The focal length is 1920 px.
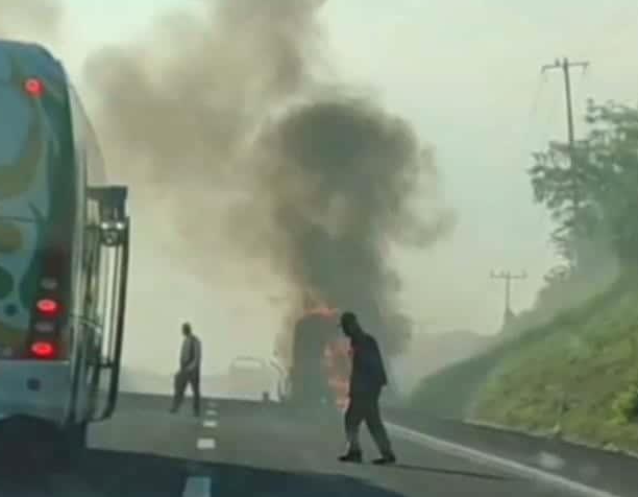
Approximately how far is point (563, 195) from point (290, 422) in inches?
1683

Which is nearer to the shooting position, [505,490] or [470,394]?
[505,490]

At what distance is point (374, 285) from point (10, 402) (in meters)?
59.0

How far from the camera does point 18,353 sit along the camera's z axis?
1601 centimetres

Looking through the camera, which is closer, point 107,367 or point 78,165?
point 78,165

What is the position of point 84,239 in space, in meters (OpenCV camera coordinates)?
(-2.04, -0.08, 16.73)

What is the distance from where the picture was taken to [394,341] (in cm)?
7696

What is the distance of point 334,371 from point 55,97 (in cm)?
3803

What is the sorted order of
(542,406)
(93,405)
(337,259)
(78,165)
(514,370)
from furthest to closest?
(337,259), (514,370), (542,406), (93,405), (78,165)

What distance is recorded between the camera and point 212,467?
2015 cm

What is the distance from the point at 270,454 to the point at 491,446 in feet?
17.6

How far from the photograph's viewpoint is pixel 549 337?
184 ft

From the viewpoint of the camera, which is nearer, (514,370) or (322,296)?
(514,370)

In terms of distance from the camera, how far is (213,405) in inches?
1643

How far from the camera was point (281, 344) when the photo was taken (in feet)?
216

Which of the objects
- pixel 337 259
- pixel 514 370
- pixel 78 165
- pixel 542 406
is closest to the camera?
pixel 78 165

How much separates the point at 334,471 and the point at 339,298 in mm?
51579

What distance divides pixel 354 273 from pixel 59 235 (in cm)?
5620

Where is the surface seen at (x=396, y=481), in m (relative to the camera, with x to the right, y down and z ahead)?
(0.77, 2.30, 18.98)

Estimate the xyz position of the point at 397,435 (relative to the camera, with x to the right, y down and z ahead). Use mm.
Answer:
(1252, 2978, 30582)

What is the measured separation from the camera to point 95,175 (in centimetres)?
1830

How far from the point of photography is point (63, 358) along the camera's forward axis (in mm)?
16144

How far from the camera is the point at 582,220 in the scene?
73.0 m
